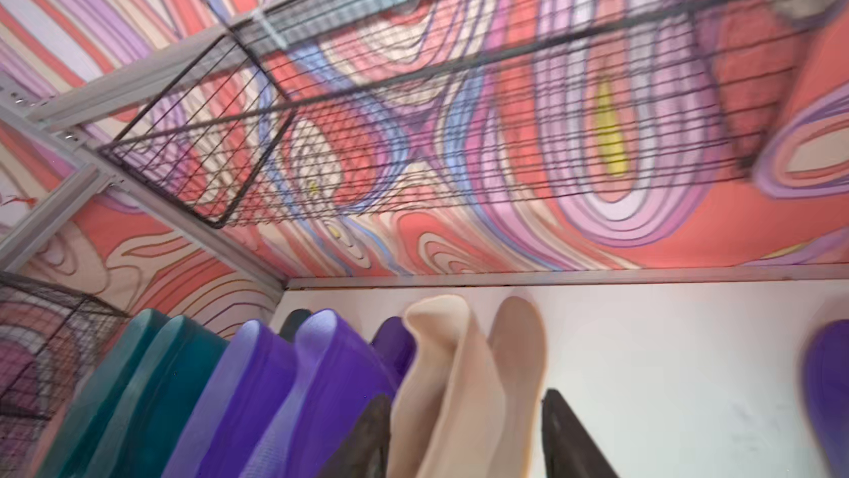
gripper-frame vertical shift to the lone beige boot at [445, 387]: down by 0.136 m
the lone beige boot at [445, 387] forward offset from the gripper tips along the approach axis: 0.114 m
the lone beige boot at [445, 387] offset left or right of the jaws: left by 0.019 m
